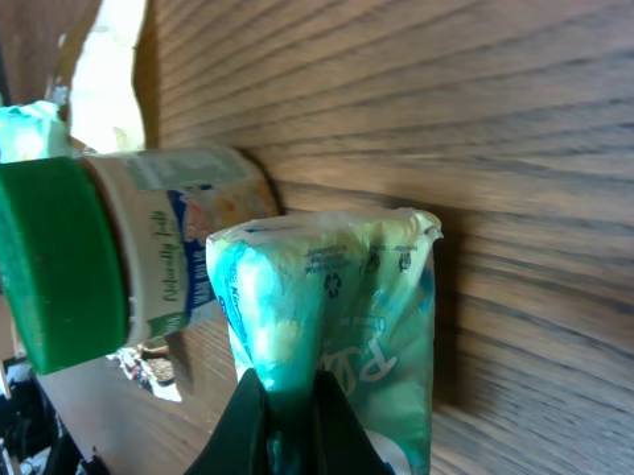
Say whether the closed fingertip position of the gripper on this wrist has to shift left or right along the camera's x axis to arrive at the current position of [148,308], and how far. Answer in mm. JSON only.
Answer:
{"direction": "left", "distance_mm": 47}

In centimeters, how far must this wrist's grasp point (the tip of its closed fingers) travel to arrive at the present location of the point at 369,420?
1.9

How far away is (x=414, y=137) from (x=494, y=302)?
1.85 inches

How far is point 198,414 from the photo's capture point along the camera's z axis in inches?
10.21

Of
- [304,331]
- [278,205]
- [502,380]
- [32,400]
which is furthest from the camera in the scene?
[32,400]

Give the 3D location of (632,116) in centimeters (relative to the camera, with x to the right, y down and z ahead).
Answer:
(5.9, -2.3, 8.1)

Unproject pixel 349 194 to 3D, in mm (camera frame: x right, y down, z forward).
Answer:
(10, -13, 135)

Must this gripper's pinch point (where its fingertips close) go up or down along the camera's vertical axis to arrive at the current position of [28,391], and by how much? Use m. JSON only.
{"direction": "down", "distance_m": 0.960}

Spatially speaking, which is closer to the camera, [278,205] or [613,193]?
[613,193]

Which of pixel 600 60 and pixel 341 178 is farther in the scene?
pixel 341 178

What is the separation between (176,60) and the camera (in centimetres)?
19.3

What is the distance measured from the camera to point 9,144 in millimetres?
224

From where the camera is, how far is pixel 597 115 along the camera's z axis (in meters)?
0.08

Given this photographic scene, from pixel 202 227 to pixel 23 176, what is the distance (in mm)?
51

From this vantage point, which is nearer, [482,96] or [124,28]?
[482,96]

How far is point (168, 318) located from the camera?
134 millimetres

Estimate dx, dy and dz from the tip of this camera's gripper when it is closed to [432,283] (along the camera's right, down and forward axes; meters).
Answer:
(0.031, -0.024, 0.008)

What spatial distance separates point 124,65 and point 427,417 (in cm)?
19.6

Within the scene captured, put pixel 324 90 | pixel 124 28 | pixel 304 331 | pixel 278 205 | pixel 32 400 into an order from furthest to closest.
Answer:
1. pixel 32 400
2. pixel 124 28
3. pixel 278 205
4. pixel 324 90
5. pixel 304 331

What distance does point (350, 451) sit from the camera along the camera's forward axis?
0.06 m

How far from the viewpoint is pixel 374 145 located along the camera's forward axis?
0.407 ft

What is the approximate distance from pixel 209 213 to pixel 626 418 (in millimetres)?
119

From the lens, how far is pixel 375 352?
0.10 meters

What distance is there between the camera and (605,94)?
83 mm

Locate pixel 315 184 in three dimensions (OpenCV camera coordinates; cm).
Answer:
(-0.1, -1.8, 14.5)

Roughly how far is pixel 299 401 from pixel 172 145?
169mm
